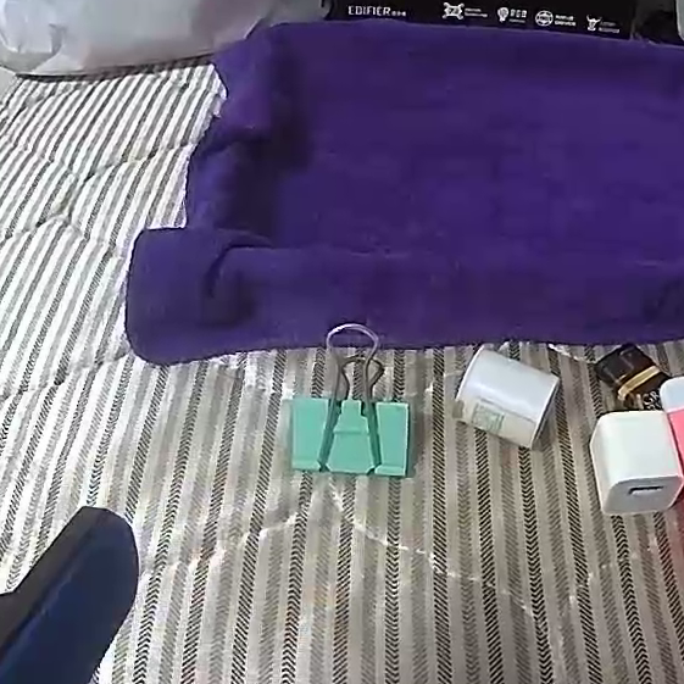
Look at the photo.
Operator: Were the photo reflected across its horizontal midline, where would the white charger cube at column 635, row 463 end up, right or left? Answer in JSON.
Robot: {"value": "right"}
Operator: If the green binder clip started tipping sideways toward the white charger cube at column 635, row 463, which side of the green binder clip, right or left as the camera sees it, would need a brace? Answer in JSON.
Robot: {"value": "right"}
